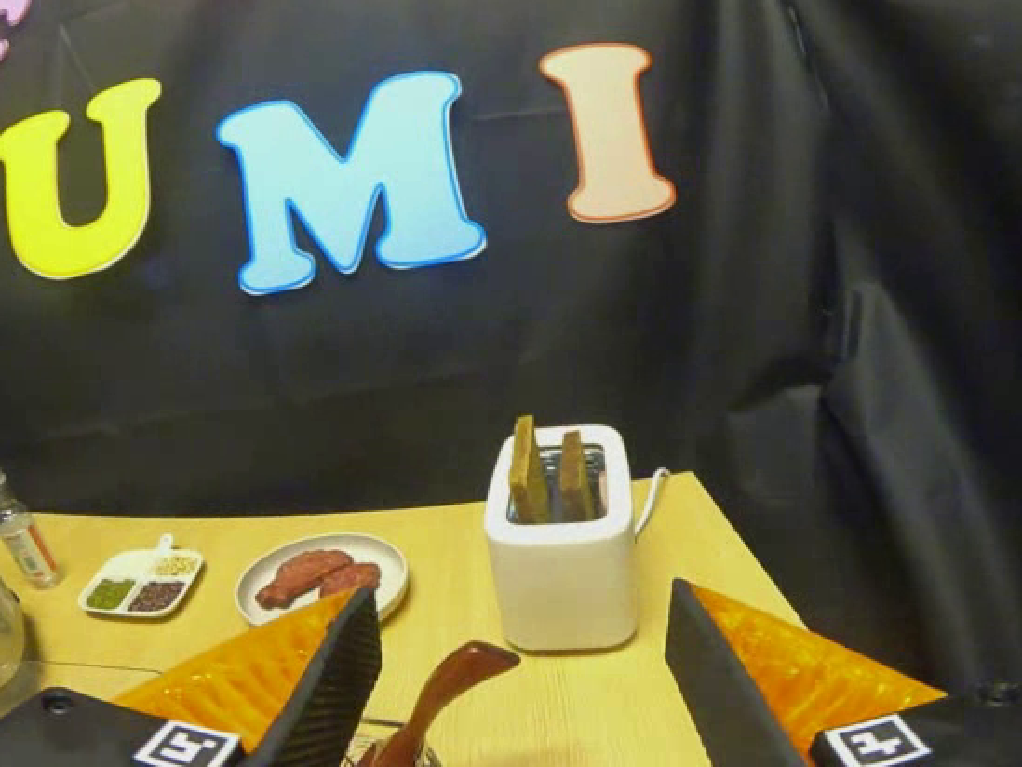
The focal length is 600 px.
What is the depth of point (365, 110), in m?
0.778
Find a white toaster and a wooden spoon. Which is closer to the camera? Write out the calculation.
White toaster: pixel (563, 561), depth ≈ 44.6 cm
Wooden spoon: pixel (389, 766), depth ≈ 26.2 cm
Compare the depths: 26.2 < 44.6
Answer: wooden spoon
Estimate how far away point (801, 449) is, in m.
0.865
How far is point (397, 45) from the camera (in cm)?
75.9
